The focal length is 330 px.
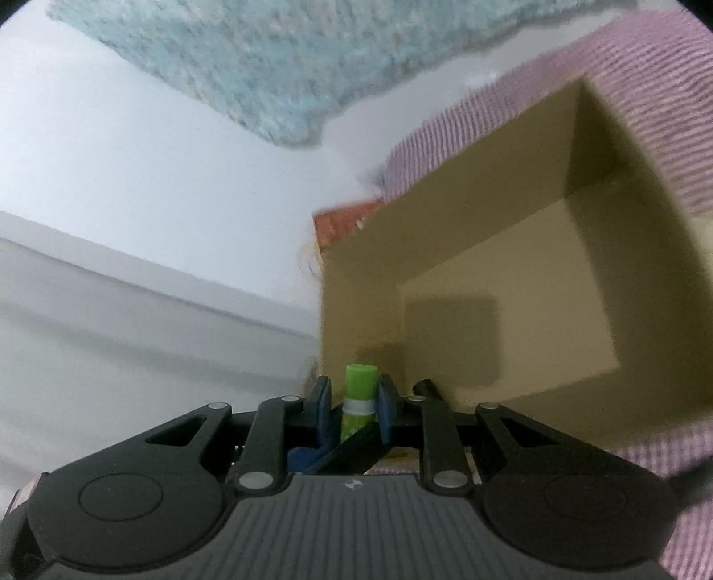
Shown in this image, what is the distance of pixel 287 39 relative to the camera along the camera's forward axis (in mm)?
594

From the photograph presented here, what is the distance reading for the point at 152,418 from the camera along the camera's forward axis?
889mm

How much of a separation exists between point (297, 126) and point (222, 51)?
33.6 cm

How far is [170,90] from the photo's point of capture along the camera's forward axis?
699mm

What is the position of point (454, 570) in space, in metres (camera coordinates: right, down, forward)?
(0.015, 0.040, 0.036)

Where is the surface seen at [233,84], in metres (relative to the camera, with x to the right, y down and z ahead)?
(-0.320, -0.593, 0.718)

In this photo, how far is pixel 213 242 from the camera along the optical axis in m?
0.754

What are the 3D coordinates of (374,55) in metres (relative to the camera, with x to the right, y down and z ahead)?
(0.055, -0.600, 0.644)

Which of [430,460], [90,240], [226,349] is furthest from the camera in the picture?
[226,349]

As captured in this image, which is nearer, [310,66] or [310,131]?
[310,66]

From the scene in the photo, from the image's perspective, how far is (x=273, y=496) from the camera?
54mm

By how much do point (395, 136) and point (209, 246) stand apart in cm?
63.6

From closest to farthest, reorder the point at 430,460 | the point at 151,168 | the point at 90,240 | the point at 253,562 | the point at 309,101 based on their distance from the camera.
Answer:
1. the point at 253,562
2. the point at 430,460
3. the point at 90,240
4. the point at 151,168
5. the point at 309,101

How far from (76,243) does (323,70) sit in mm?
719

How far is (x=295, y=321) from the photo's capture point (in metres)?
0.912

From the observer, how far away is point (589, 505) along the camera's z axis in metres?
0.042

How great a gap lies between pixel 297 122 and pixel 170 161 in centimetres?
38.7

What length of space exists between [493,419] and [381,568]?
54mm

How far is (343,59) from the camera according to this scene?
2.166 ft

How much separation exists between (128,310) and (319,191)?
0.707m

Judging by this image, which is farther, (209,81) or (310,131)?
(310,131)

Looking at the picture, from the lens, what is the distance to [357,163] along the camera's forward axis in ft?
3.507

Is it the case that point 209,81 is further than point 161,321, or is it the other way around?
point 161,321
